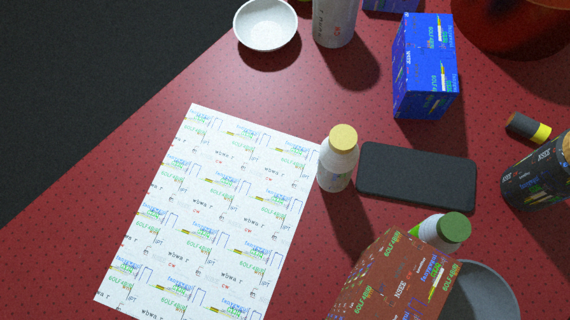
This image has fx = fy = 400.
Operator: Work out how much farther the bowl at [265, 24] lies from the camera than the bottle at [338, 158] does. [centimetres]
Robot: 20.0
Operator: Identify the one closer to the camera: the surface at [191, 6] or the surface at [267, 182].
Robot: surface at [267, 182]
Operator: How far is the battery at [528, 127] from where the picture was taken? [centimetres]
Robot: 54.1
Operator: Between the surface at [502, 264] and the surface at [433, 232], which is further from where the shot was taken?
Robot: surface at [502, 264]
Operator: How much distance separates the camera from the surface at [371, 190]? [centimetres]
Robot: 53.5
